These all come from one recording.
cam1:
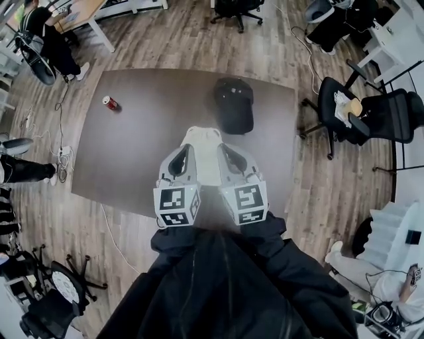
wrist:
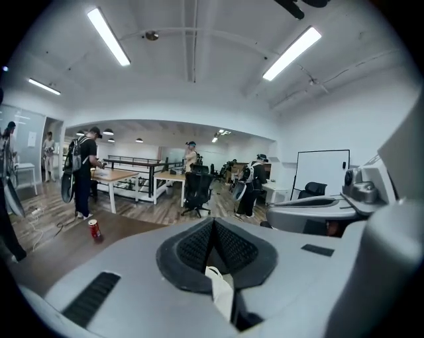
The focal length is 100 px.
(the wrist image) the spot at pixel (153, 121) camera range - 224 cm
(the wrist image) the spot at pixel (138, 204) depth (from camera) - 200 cm
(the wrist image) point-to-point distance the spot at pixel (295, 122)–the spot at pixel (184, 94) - 311 cm
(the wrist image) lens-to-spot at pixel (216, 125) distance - 242 cm
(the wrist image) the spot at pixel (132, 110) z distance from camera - 203 cm
